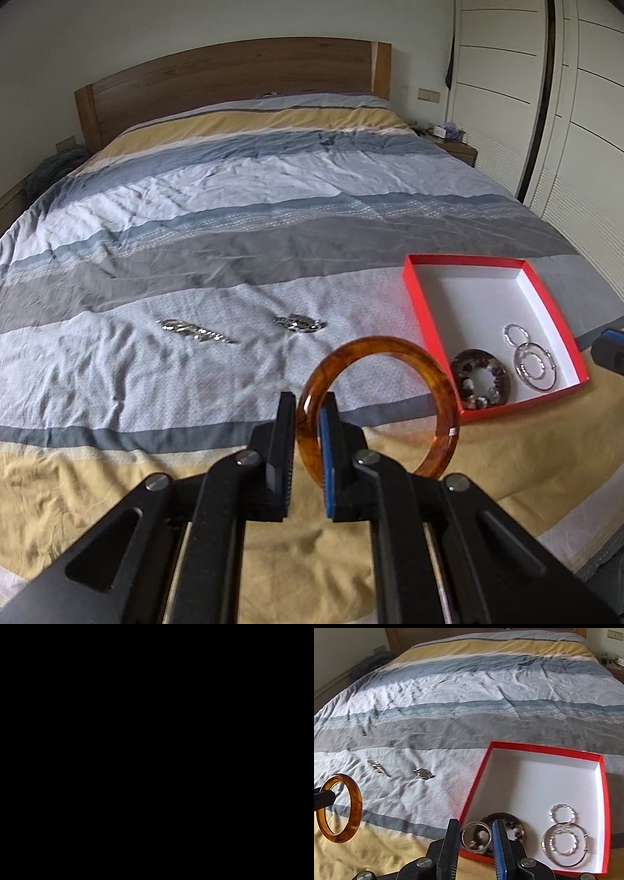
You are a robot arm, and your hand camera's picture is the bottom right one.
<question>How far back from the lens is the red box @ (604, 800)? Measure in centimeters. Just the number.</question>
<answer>23.6</answer>
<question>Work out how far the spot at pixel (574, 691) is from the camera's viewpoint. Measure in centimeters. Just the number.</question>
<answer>60.3</answer>
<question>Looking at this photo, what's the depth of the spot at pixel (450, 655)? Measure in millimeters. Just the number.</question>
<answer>1231</answer>
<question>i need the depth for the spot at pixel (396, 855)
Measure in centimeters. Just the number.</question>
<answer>26.1</answer>
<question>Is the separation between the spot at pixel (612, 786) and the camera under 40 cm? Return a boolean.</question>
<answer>true</answer>
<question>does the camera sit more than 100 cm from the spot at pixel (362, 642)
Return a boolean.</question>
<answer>true</answer>
